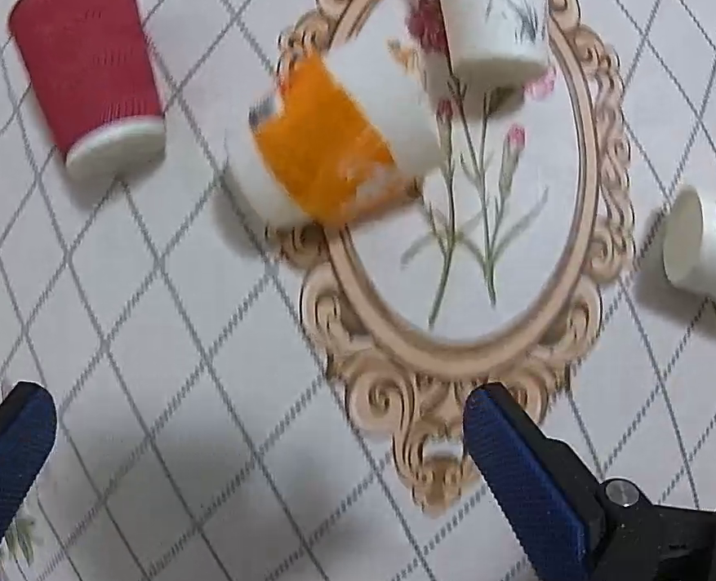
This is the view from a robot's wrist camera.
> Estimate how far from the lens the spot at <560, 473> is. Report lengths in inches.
about 3.5 in
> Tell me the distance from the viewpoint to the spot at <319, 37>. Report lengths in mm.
about 270 mm
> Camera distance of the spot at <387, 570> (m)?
about 0.265 m
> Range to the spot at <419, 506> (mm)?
about 265 mm
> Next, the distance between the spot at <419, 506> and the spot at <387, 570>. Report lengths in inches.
about 1.8 in
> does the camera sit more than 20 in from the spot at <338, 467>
no
